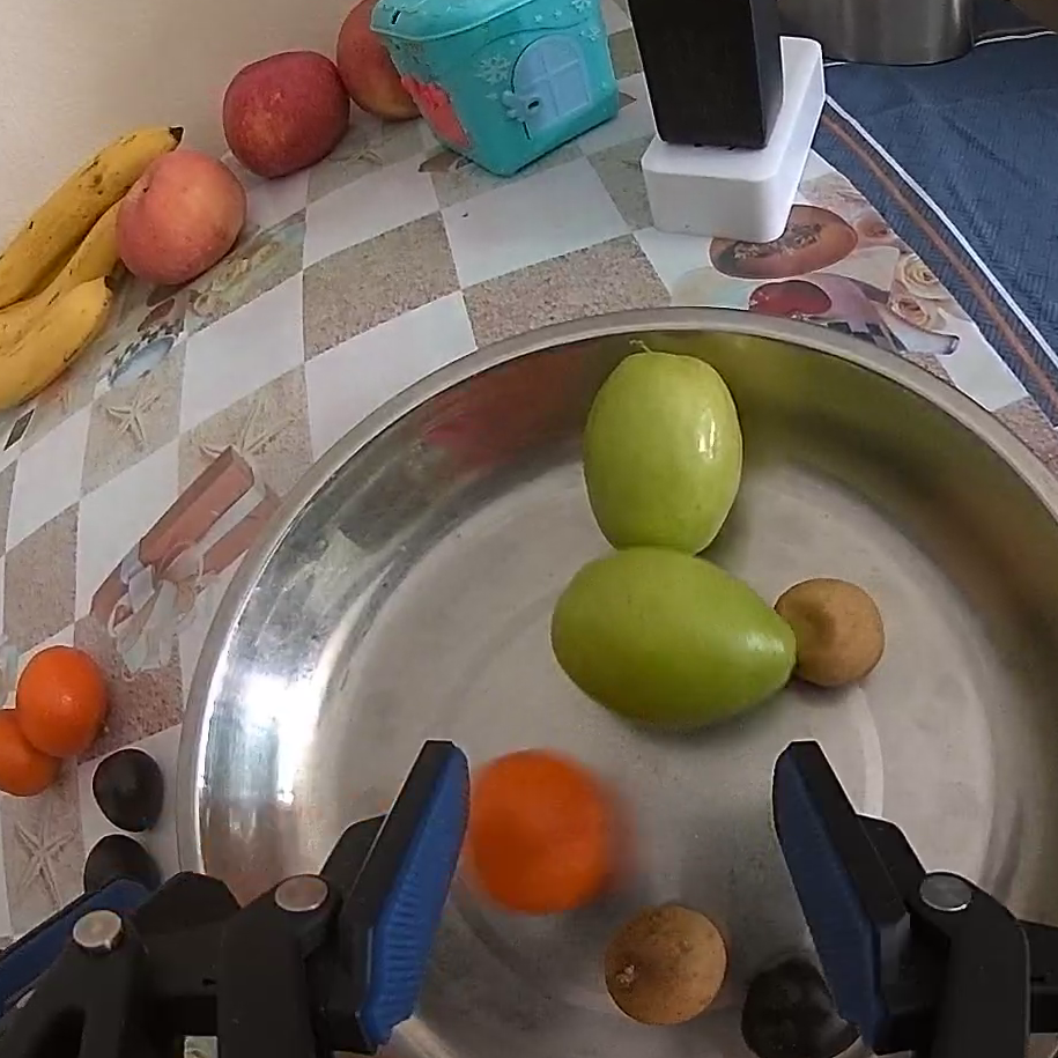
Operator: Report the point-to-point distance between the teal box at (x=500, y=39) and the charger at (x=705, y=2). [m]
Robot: 0.095 m.
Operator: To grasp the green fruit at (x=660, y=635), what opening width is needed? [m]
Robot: 0.049 m.
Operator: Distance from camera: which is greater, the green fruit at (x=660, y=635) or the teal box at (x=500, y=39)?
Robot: The teal box.
